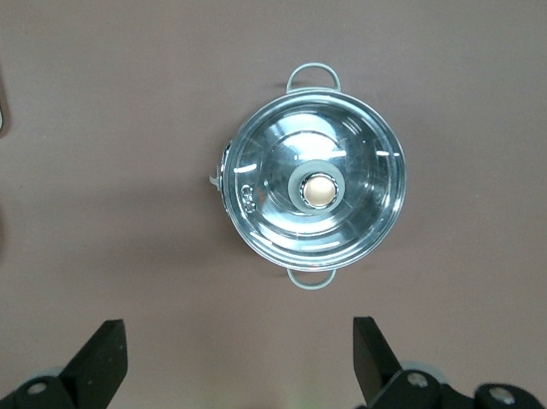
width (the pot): 10 inches.
